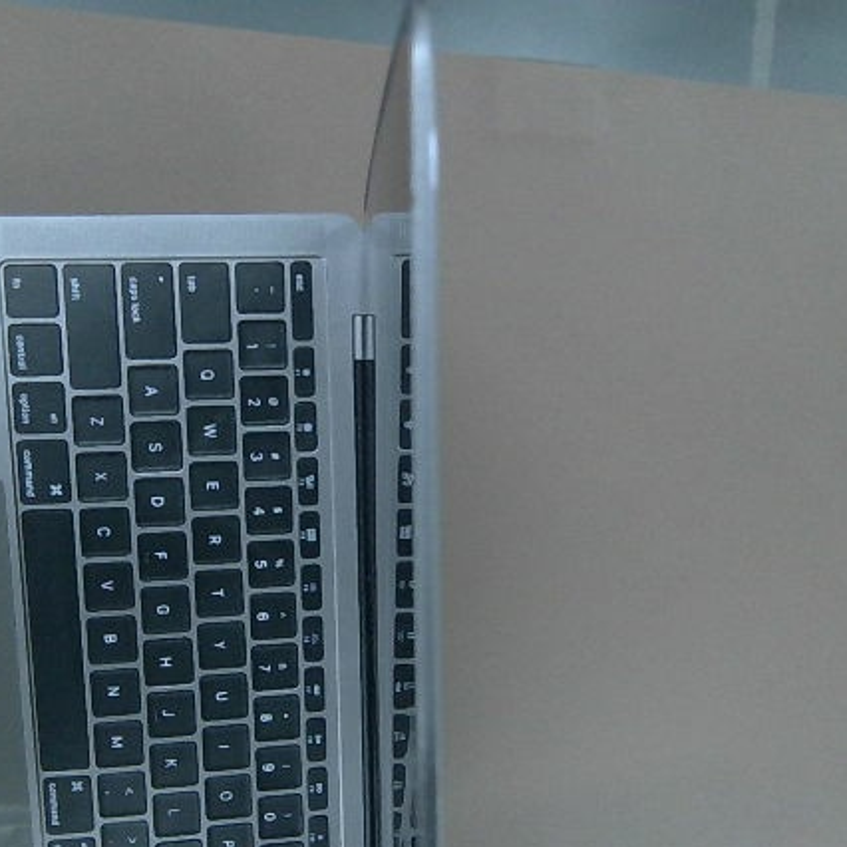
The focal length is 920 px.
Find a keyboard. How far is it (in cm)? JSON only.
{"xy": [166, 378], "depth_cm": 30.3}
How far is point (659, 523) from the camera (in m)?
0.412
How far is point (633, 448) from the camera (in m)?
0.403
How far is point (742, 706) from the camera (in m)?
0.439
